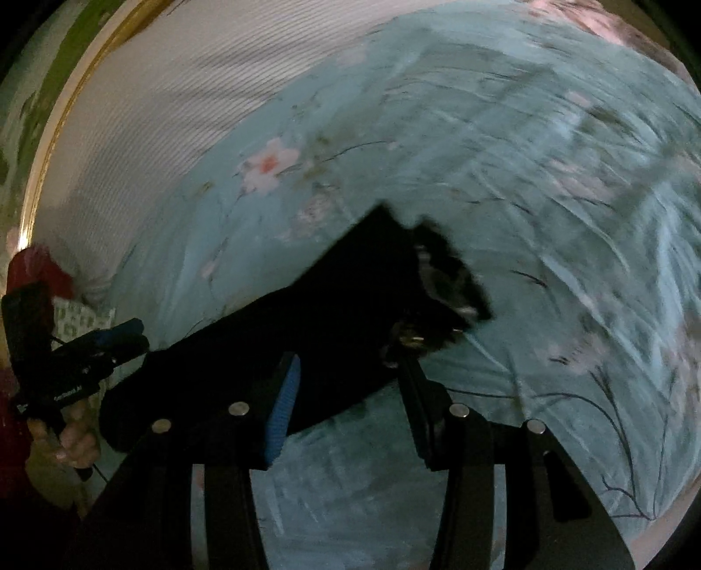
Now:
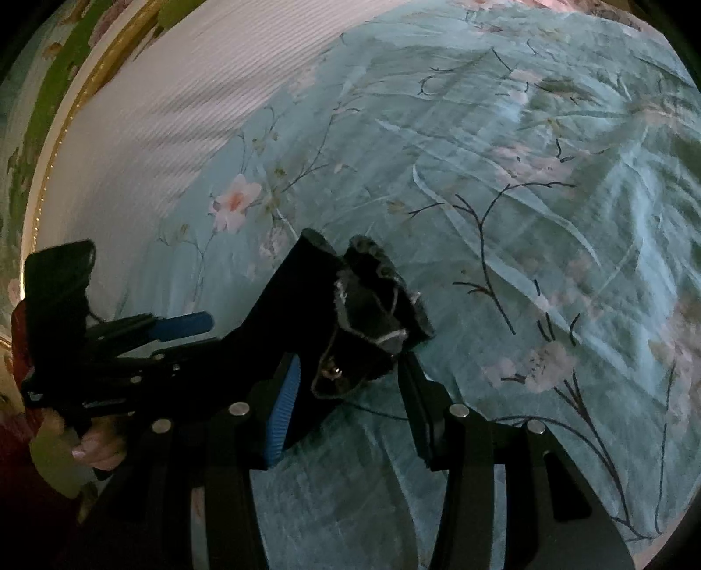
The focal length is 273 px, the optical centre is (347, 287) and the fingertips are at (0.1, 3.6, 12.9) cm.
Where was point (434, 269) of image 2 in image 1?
[493, 257]
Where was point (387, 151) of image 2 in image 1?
[447, 141]
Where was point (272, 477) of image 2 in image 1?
[298, 451]
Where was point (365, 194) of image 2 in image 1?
[424, 177]
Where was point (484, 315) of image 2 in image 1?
[537, 303]
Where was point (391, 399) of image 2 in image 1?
[446, 372]
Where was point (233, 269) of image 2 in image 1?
[263, 233]
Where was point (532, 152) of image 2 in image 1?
[581, 170]
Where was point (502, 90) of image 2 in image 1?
[557, 107]
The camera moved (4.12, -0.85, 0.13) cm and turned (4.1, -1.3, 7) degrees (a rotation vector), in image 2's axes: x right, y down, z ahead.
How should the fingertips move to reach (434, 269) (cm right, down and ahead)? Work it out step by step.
In image 1: (493, 257)
Lens distortion: too large to triangulate
Depth ≈ 14.2 cm
Right of the camera ≈ 4.7 cm
Down from the camera ≈ -1.0 cm
Offset = (right, down, depth) - fingertips = (4.7, -1.0, 14.2) - (0.1, 3.6, 12.9) = (4.6, -4.6, 1.3) cm
Is that point where the fingertips would close? no
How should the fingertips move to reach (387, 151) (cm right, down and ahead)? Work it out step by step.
In image 1: (447, 141)
Lens distortion: too large to triangulate
Depth ≈ 20.1 cm
Right of the camera ≈ 3.3 cm
Down from the camera ≈ -11.1 cm
Offset = (right, down, depth) - fingertips = (3.3, -11.1, 20.1) - (0.1, 3.6, 12.9) = (3.2, -14.7, 7.2) cm
Is that point where the fingertips would close? no
